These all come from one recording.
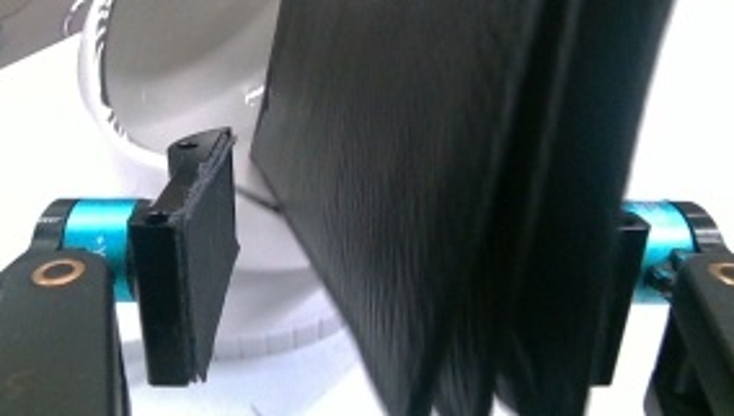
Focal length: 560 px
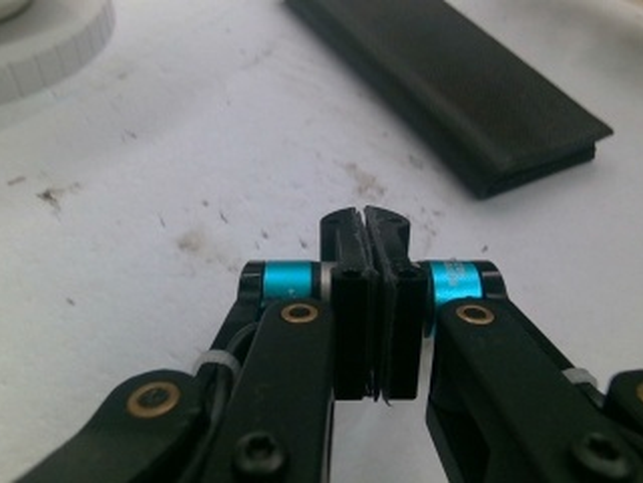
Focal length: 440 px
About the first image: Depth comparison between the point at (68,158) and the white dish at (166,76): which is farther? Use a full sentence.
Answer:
In terms of distance to the camera, between the point at (68,158) and the white dish at (166,76) the larger belongs to the point at (68,158).
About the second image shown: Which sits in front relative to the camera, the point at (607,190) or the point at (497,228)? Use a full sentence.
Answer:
Between the point at (607,190) and the point at (497,228), the one more in the foreground is the point at (497,228).
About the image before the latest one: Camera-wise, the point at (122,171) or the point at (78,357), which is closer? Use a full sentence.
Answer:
Comparing the point at (122,171) with the point at (78,357), the nearer to the camera is the point at (78,357).
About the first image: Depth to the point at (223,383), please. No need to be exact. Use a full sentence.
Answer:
The range from the camera to the point at (223,383) is 21 centimetres.
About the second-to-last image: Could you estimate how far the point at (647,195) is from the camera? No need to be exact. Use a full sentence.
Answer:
Measured from the camera, the point at (647,195) is 28 centimetres away.
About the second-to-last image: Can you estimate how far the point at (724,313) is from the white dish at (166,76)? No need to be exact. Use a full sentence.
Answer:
A string stretched from the white dish at (166,76) to the point at (724,313) would measure 20 centimetres.
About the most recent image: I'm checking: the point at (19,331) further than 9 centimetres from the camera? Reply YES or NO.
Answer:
YES
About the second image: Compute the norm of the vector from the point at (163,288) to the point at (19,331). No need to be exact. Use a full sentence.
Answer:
The point at (19,331) lies at a distance from the point at (163,288) of about 4 centimetres.
